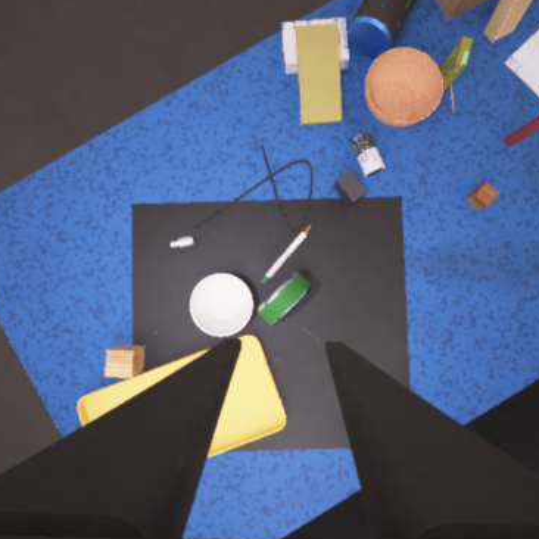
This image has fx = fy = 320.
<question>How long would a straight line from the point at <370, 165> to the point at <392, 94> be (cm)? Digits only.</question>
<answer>14</answer>
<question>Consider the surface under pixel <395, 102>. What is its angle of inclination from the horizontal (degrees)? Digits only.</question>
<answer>0</answer>
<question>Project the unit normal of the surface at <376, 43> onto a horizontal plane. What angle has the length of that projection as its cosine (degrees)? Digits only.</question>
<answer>0</answer>
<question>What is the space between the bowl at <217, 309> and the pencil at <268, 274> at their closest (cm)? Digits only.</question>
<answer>3</answer>
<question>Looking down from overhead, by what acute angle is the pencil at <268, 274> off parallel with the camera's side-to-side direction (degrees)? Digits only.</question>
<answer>50</answer>
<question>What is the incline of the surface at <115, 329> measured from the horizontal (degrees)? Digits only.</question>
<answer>0</answer>
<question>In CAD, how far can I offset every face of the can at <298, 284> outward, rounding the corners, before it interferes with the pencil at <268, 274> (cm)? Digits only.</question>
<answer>2</answer>
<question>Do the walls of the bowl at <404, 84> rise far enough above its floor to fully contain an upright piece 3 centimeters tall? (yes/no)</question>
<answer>yes</answer>
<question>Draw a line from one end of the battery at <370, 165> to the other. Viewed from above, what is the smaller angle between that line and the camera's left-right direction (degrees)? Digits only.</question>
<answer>67</answer>
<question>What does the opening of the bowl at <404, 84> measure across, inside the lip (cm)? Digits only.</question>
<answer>11</answer>
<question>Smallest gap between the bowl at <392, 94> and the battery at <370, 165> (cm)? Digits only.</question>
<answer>2</answer>
